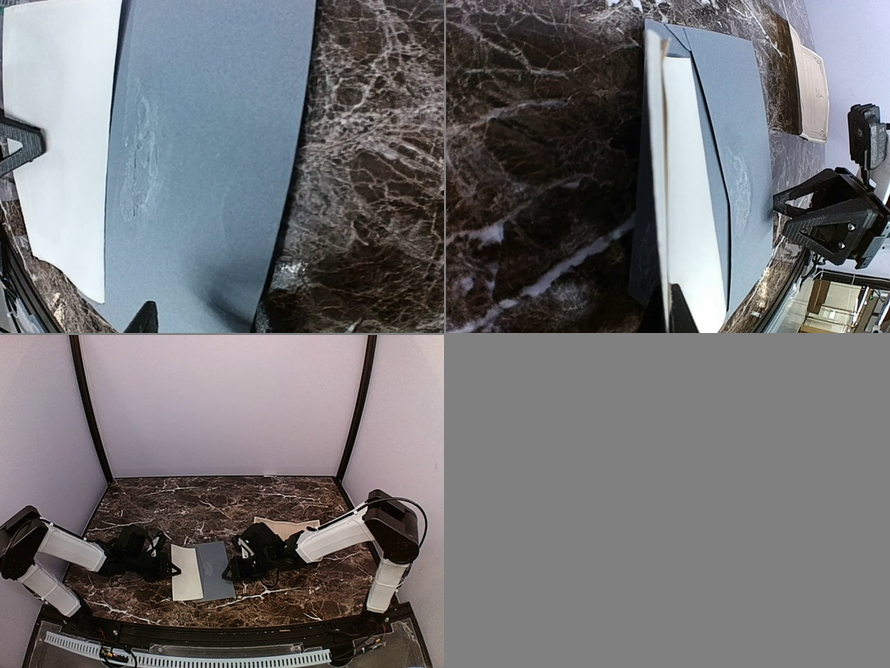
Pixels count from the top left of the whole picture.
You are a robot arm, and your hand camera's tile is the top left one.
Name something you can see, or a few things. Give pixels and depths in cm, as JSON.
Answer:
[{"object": "envelope", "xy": [68, 77], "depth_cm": 14.4}]

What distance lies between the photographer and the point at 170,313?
0.121 meters

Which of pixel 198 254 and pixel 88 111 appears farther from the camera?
pixel 88 111

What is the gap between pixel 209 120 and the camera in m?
0.104

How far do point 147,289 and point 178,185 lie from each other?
59 mm

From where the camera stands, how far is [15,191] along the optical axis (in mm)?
249

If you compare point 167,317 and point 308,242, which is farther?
point 167,317

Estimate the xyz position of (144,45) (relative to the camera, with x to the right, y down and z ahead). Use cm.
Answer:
(-3.6, -5.7, 12.3)

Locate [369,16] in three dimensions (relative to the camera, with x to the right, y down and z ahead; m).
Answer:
(0.046, -0.046, 0.071)

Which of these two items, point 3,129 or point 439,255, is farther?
point 3,129

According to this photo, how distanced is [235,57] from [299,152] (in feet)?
0.133

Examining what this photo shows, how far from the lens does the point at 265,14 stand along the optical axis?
3.52 inches

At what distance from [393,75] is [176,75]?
81 millimetres

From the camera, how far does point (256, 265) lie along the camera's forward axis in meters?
0.095

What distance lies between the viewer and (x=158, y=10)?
0.117 metres

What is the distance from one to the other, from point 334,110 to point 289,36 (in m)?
0.029

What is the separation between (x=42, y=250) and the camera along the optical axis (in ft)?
0.625

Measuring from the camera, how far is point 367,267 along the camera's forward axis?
7.5cm
